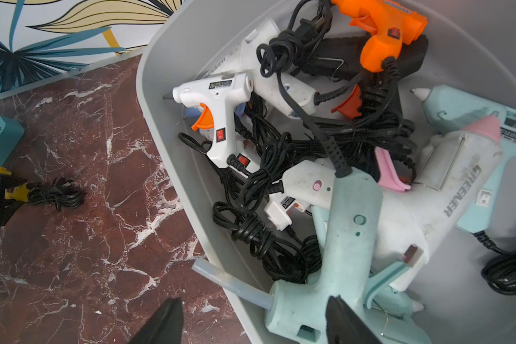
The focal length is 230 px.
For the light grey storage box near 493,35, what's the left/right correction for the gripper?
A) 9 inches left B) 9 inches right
B

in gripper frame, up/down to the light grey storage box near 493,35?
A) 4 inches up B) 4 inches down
A

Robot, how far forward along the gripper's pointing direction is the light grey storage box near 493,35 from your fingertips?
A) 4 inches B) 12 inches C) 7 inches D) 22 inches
C

